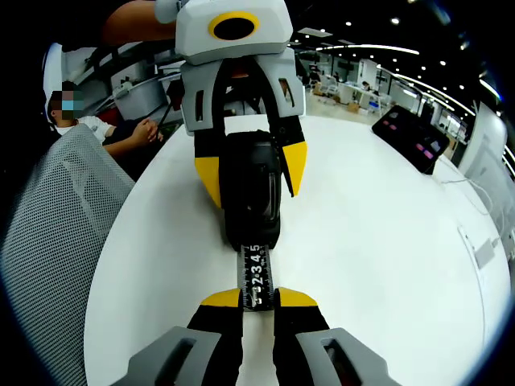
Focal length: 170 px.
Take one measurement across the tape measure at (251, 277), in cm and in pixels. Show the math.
True size ~ 2.5 cm
Edges: (239, 278), (271, 277)
Size in the image = sqrt((271 - 239)**2 + (278 - 277)**2) = 32 px
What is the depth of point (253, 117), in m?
0.440
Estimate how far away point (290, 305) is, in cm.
7.7
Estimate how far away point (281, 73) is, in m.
0.102
